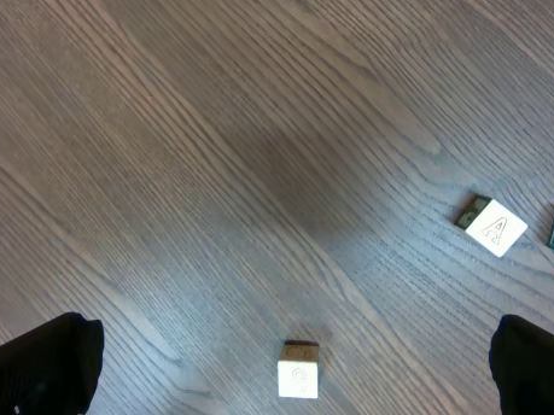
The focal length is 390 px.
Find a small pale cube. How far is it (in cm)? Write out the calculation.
Position in the image: (297, 364)
Edges: (278, 371), (318, 371)
Size in pixels = 318 - 278 = 40 px
Actual size ≈ 3.1 cm
Depth = focal length · actual size / size in pixels = 390 · 3.1 / 40 = 30.2 cm
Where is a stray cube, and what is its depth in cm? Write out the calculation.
Position in the image: (490, 223)
Edges: (478, 242), (504, 207)
Size in pixels = √((504 - 478)² + (242 - 207)²) = 44 px
Actual size ≈ 3.0 cm
Depth = focal length · actual size / size in pixels = 390 · 3.0 / 44 = 26.6 cm
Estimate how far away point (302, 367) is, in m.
0.30
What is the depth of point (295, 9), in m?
0.31
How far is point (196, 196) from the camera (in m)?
0.34
